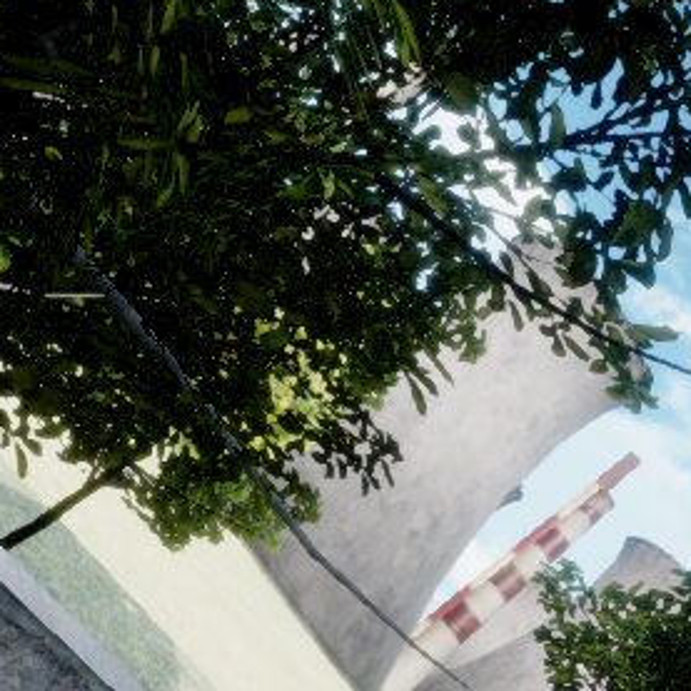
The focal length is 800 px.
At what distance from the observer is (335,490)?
242 feet

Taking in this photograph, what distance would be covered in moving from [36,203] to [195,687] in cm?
2017

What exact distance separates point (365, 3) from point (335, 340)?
245 centimetres

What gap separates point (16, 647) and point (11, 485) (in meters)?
18.8

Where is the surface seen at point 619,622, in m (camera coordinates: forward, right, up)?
(10.78, 3.92, -3.92)

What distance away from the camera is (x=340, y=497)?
73.5 meters

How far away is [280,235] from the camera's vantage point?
4.72m

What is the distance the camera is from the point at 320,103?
6.26 m

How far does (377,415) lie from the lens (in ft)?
257

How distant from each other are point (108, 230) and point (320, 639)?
70.4 meters

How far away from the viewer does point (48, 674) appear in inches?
69.6

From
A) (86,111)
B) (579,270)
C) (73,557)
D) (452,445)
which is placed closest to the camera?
(86,111)

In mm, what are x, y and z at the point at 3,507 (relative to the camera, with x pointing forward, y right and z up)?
(17697, -6424, -3182)

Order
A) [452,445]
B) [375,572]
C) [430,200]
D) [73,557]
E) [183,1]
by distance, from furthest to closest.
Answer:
[452,445], [375,572], [73,557], [183,1], [430,200]

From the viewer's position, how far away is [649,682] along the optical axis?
398 inches

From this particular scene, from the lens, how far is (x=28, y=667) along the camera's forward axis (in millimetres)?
1748

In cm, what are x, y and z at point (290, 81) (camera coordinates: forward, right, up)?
(397, -22, 128)

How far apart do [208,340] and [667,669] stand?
331 inches

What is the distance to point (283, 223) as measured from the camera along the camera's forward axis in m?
5.41

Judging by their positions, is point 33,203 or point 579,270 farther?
point 579,270

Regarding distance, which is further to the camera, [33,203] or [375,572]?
[375,572]

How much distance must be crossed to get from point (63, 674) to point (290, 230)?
10.3 feet

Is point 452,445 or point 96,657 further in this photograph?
point 452,445
